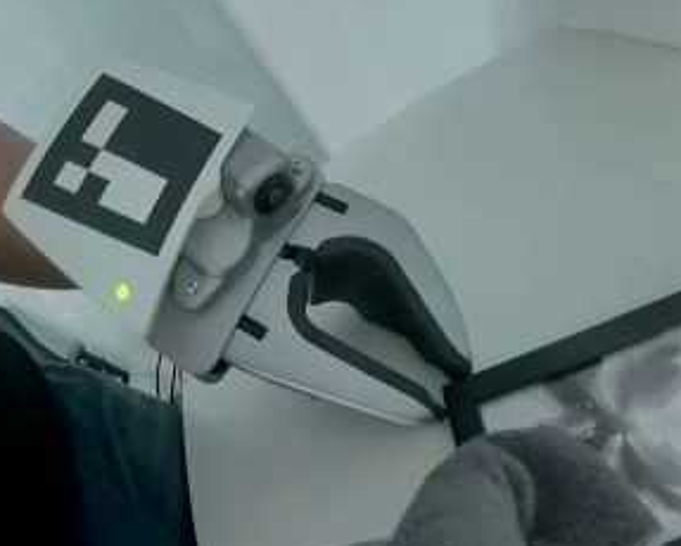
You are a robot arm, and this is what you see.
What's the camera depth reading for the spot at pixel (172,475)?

24.7 centimetres.

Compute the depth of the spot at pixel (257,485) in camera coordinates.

21.1 centimetres.

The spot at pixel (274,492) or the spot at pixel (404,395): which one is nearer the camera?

The spot at pixel (404,395).

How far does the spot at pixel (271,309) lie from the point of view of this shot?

16.1 centimetres.

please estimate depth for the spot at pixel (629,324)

12.7 centimetres.

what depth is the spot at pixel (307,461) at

19.8 centimetres.

